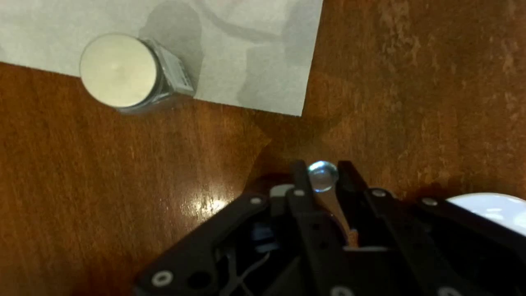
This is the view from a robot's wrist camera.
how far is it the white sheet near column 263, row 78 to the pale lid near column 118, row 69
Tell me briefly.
Approximately 14.0 cm.
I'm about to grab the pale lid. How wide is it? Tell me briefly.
I'd say 4.2 cm.
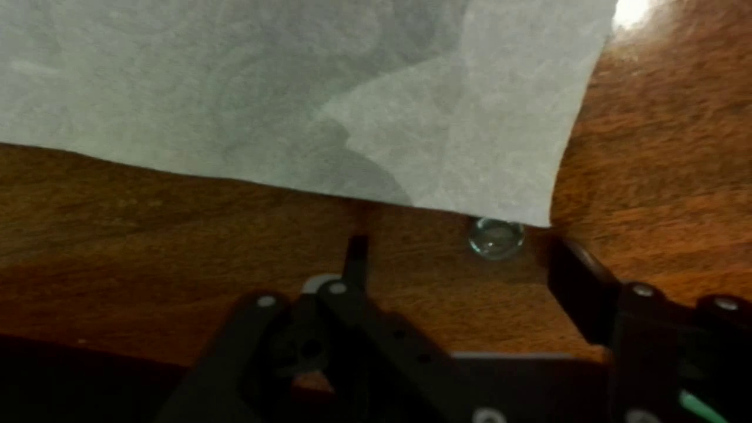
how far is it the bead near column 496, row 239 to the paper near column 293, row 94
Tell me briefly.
Approximately 9.0 cm.
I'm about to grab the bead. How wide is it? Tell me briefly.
I'd say 2.1 cm.
